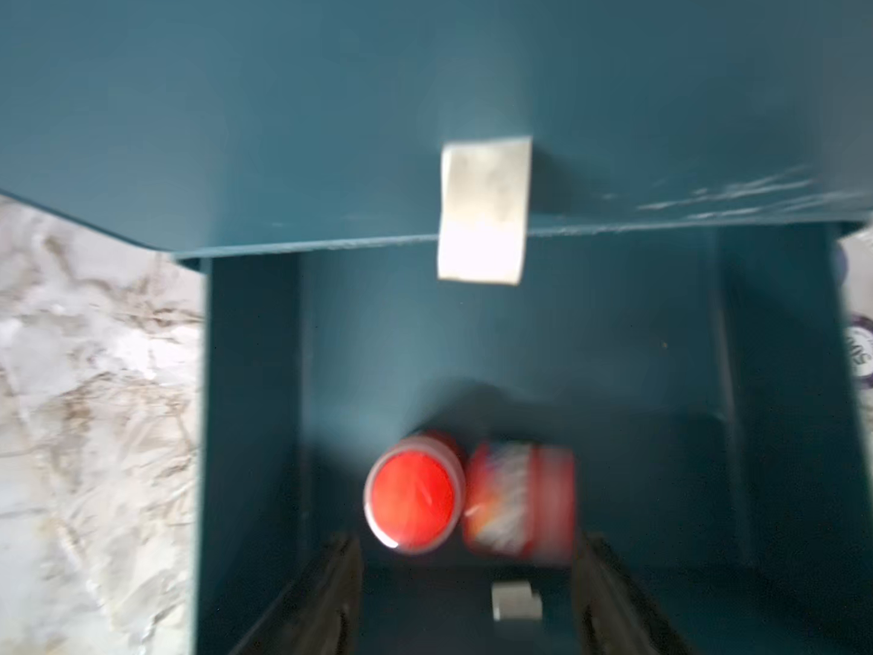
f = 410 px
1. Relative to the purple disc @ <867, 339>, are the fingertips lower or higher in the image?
lower
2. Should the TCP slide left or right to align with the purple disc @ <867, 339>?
right
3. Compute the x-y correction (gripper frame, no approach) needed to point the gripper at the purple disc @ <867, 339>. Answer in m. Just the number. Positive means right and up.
[0.227, -0.024]
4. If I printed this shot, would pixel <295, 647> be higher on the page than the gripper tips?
no
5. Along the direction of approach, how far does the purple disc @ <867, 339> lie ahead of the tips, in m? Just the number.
0.142
